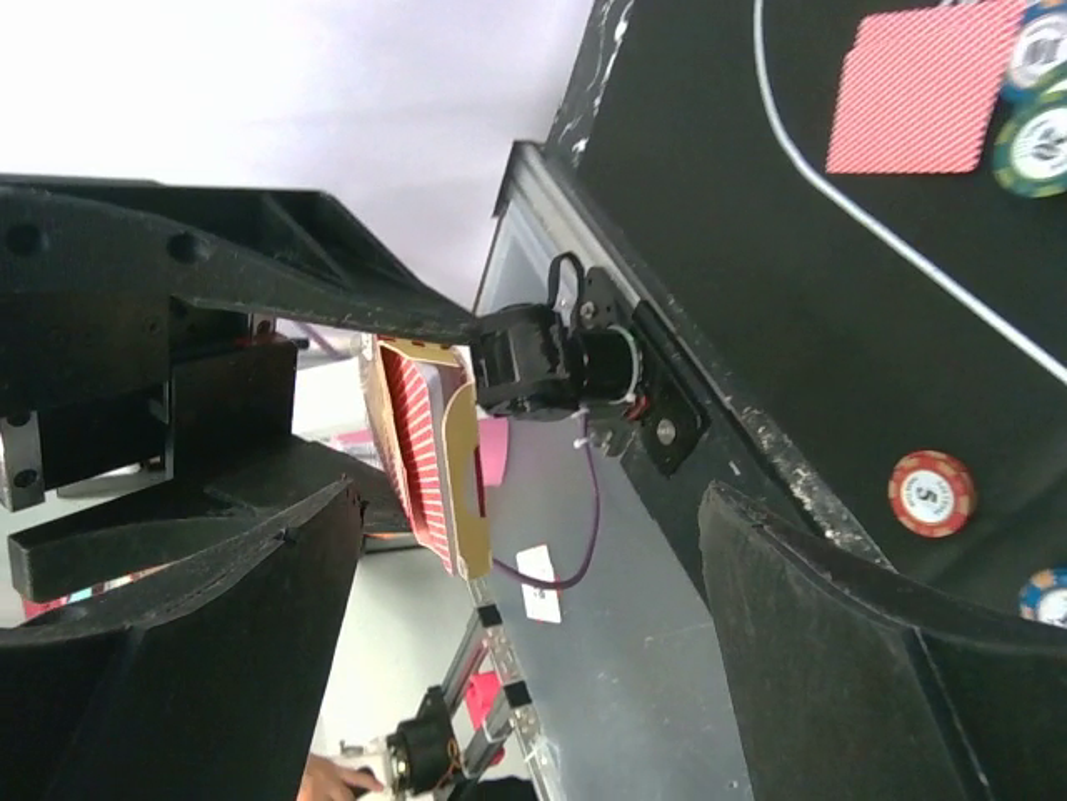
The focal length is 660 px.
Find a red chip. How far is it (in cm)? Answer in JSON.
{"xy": [931, 484], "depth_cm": 32.3}
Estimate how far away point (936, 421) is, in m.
0.328
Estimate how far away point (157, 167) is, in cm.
60.5
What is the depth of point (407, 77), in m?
0.622
